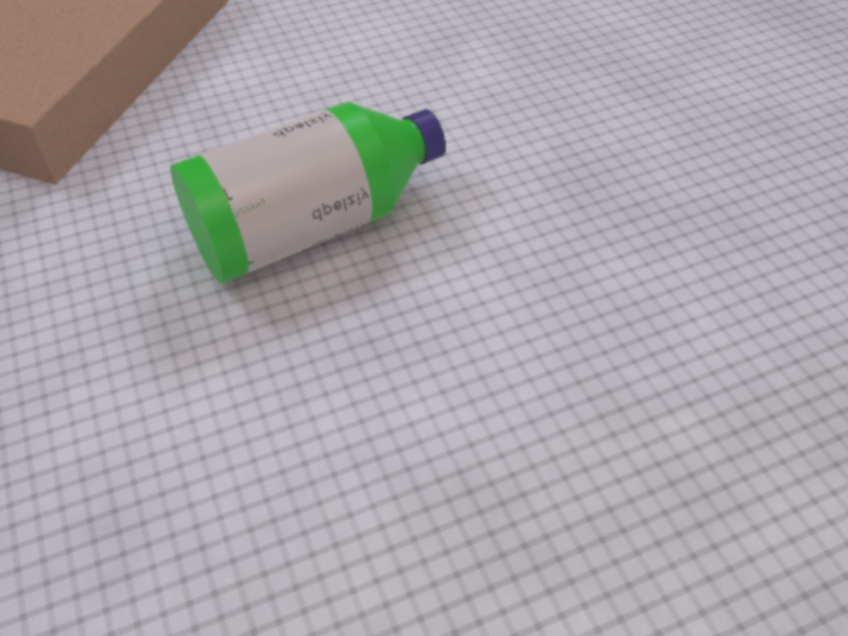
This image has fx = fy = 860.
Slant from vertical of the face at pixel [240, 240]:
17°
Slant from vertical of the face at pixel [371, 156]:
44°
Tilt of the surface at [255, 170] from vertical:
71°
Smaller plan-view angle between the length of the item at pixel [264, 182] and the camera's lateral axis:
31°
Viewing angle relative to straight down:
38°
